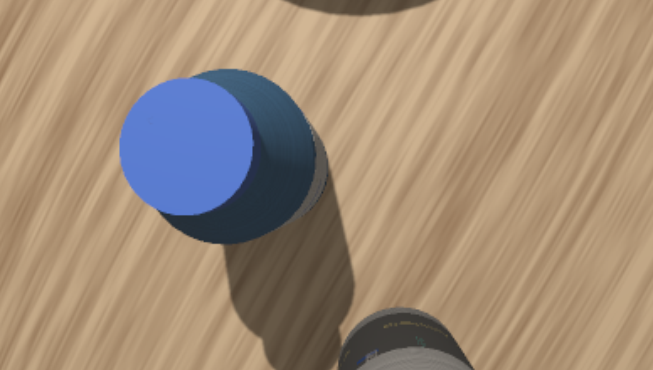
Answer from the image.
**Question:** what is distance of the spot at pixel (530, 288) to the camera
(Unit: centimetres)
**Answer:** 30.1 centimetres.

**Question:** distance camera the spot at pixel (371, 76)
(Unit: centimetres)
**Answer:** 30.4 centimetres.

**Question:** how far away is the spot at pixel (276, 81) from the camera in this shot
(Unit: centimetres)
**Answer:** 30.6 centimetres.

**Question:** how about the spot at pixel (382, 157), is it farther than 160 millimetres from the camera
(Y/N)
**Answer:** Y.

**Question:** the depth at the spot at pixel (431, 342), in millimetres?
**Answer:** 234 millimetres.

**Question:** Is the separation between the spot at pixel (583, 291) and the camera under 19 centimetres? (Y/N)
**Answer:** N.

